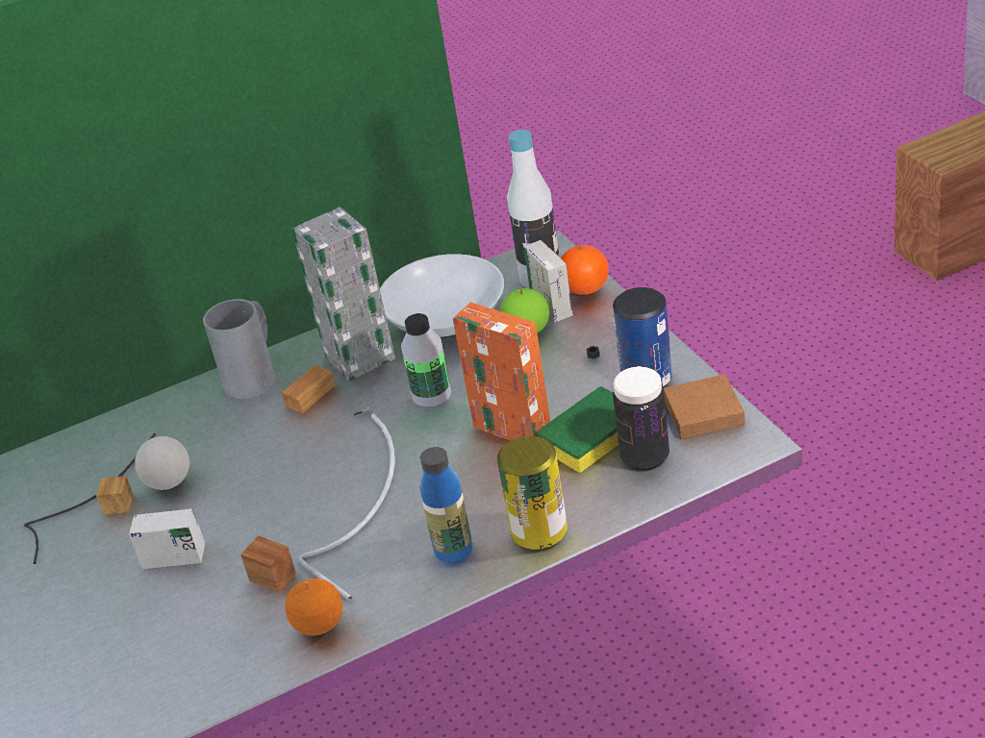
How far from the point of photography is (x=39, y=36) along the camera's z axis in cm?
218.3

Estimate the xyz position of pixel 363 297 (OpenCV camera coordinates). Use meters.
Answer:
(-0.168, -0.093, 2.038)

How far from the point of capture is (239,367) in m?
2.062

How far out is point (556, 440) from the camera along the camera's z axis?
189.6 cm

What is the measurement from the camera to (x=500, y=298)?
2195mm

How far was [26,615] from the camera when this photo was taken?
1.825 metres

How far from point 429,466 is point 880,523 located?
4.015 feet

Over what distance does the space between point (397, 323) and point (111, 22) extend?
0.606 metres

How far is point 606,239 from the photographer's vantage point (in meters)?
3.488

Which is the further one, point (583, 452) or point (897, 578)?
point (897, 578)

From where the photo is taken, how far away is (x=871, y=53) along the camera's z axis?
13.087 feet

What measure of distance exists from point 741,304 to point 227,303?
1.440 m

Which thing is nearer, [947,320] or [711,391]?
[711,391]

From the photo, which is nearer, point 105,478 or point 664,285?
point 105,478

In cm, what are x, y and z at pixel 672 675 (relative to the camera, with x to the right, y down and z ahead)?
(28.6, 48.5, 248.8)

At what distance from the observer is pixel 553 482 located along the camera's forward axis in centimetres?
174.3

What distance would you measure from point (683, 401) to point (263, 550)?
54.2cm
